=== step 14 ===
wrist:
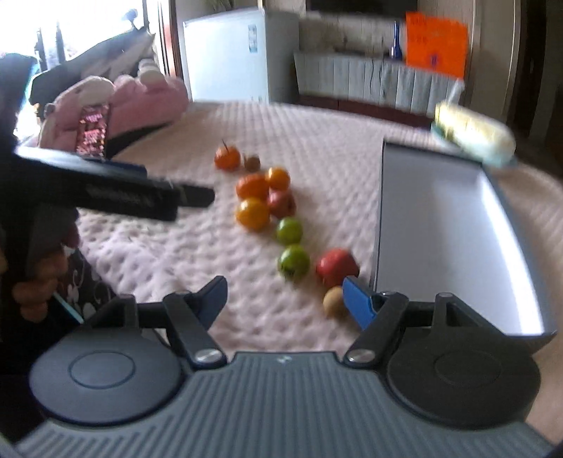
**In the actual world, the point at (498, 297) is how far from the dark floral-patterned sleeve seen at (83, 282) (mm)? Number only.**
444

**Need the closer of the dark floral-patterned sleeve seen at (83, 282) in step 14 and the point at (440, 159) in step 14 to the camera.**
dark floral-patterned sleeve seen at (83, 282) in step 14

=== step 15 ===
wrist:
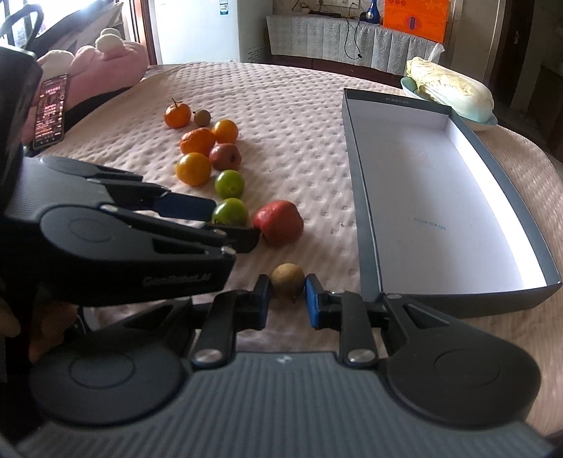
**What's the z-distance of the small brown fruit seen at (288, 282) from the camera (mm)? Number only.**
135

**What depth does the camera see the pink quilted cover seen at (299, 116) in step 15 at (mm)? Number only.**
349

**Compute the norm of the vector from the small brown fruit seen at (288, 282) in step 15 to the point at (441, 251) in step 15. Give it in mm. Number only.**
140

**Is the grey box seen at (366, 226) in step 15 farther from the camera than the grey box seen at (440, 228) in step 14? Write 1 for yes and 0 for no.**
0

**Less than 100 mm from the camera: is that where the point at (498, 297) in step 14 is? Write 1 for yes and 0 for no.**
0

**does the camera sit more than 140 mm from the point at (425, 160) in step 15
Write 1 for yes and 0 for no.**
1

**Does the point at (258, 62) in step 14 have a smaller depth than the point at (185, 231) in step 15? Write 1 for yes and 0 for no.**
0

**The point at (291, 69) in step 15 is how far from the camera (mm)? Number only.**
514

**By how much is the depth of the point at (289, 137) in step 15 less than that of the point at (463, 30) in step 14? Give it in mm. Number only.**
656

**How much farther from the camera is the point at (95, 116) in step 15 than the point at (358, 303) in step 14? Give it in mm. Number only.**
289

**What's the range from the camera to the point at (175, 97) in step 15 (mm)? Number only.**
417

